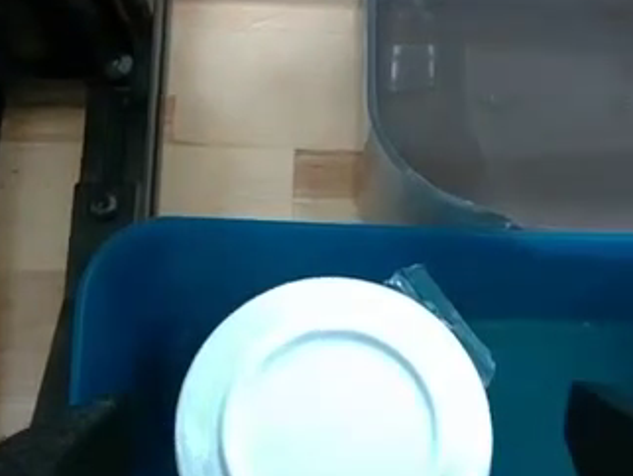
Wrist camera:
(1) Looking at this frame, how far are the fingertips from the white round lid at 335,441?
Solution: My estimate: 0.022 m.
